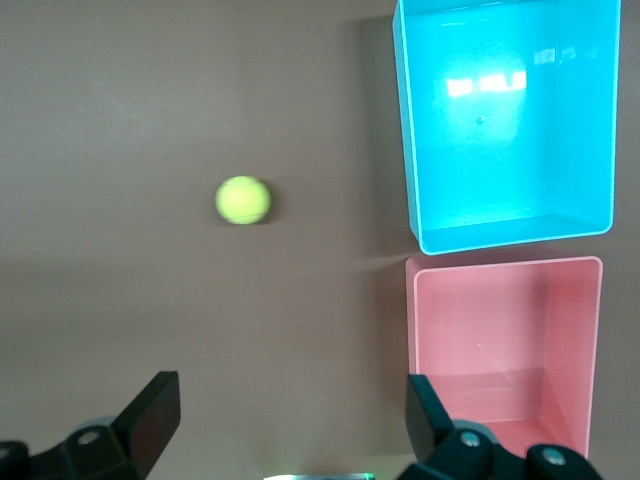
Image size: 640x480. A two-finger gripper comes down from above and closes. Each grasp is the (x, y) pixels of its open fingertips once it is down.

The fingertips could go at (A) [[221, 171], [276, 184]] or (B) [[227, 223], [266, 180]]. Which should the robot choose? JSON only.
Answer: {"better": "B", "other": "slips"}

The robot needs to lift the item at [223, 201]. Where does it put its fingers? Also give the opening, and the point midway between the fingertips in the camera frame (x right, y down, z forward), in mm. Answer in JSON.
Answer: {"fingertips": [[230, 172], [257, 227]], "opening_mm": 87, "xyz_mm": [-111, -58, 552]}

